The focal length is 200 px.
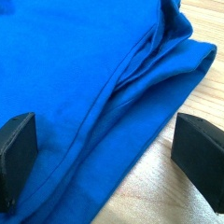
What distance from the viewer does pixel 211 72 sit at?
0.137 metres

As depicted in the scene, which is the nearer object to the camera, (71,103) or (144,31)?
(71,103)

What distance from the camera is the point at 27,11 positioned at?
0.503ft

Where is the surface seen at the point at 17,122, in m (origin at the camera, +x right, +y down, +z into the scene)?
(-0.036, 0.004, 0.074)

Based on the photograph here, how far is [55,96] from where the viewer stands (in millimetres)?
102

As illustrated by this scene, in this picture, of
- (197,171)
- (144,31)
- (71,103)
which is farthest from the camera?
(144,31)

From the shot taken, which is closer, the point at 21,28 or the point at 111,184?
the point at 111,184

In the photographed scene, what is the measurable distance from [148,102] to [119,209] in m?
0.053

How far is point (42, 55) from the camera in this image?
4.87 inches

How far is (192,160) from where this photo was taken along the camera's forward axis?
0.262ft

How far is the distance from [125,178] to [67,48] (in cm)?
8.5

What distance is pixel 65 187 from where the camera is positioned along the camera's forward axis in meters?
0.081

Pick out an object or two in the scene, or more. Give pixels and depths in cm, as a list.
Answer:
- cloth (44, 60): 12.1 cm

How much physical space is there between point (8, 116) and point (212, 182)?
0.296 feet

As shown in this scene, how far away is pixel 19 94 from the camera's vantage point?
0.104 m

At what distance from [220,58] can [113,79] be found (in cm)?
8.4

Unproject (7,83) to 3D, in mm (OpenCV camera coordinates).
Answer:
(-59, -16, 109)

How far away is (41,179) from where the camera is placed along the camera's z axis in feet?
0.267
